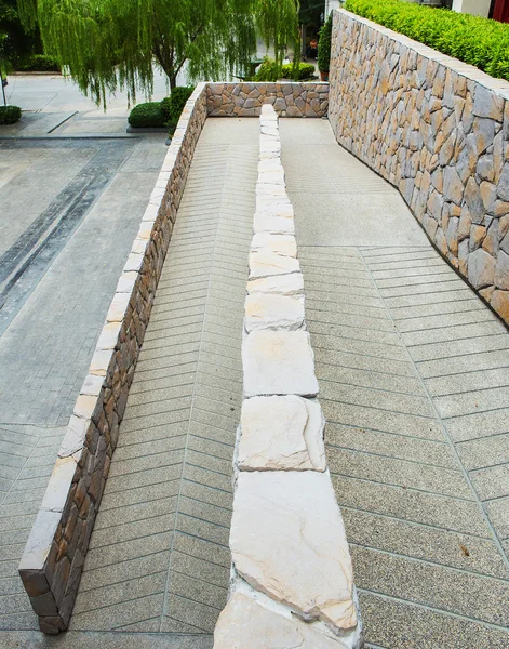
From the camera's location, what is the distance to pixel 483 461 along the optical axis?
377cm

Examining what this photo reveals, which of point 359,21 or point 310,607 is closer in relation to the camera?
point 310,607

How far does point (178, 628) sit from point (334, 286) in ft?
11.2

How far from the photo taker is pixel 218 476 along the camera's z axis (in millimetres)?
4453

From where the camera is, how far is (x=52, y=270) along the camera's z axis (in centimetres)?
1220

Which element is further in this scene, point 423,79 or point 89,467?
point 423,79

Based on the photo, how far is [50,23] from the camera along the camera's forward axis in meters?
17.8

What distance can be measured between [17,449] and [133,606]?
3.97 meters

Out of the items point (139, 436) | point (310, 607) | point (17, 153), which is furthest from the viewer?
point (17, 153)

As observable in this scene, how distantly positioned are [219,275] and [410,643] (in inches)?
186

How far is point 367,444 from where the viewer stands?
3.91m

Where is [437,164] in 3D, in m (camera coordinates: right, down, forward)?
(2.04, -1.78, 6.74)

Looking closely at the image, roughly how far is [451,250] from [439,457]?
10.0 ft

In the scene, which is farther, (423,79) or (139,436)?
(423,79)

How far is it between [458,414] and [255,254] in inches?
78.4

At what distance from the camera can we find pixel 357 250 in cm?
671

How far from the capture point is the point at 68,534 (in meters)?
4.04

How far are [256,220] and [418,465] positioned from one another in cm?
286

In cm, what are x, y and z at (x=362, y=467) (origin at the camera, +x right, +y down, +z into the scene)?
(67, 88, 373)

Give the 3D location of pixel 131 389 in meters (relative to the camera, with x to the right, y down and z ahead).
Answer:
(-1.13, 0.60, 5.54)

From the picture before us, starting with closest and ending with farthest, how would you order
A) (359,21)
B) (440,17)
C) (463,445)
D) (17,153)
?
(463,445) < (440,17) < (359,21) < (17,153)

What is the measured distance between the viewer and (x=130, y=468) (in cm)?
482

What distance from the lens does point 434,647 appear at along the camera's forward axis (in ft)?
9.01
